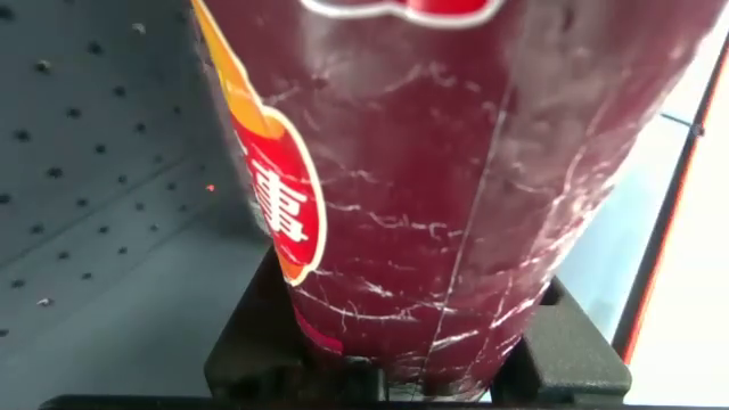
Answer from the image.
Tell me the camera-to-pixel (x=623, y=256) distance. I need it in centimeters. 28.5
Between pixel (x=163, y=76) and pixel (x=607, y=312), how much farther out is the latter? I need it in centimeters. 3.6
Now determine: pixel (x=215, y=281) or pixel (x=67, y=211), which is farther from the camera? pixel (x=215, y=281)
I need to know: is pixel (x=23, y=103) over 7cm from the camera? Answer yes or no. yes
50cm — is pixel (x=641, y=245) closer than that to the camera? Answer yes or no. yes
